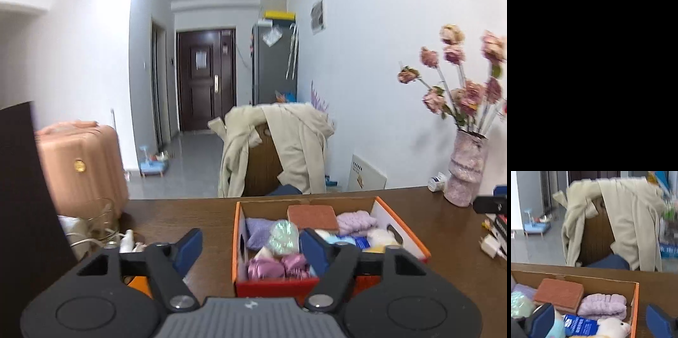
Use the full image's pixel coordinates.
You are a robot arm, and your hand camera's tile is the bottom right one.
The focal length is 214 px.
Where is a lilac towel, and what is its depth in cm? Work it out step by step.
Location: (602, 306)
Endpoints: (579, 306), (627, 307)
Size in pixels = sqrt((627 - 579)**2 + (307 - 306)**2) = 48 px
Physical size ~ 10.0 cm
Distance = focal length * physical size / size in pixels = 214 * 10.0 / 48 = 44.6 cm
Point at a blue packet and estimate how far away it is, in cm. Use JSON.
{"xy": [581, 327], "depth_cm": 39.5}
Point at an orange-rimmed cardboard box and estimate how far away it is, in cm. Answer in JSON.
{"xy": [636, 309], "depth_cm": 38.2}
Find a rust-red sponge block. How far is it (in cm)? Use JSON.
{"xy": [559, 293], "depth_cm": 45.6}
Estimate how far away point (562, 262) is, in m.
2.22
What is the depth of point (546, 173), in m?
3.63
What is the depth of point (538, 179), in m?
3.19
